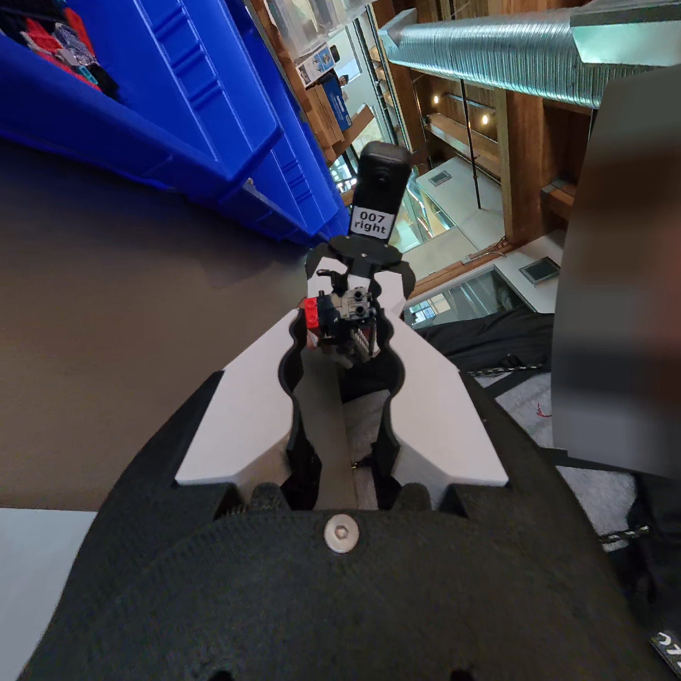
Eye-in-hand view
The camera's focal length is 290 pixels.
Measured from the camera, the farther of the point at (9, 572) and the point at (520, 290) is the point at (520, 290).
Measured in 3D, the distance from the point at (603, 27) to the point at (630, 665) is 2528 mm.
A straight line from the point at (50, 517) to the point at (10, 245) would be 107 mm long.
Depth-wise, of the point at (50, 517) and the point at (603, 27), the nearer is the point at (50, 517).
The camera sees the point at (10, 245) at a depth of 117 mm.
Along the camera's viewing axis, the point at (630, 665) is 40 mm out.
Relative to the camera, the point at (18, 333) sits at a depth of 107 mm.
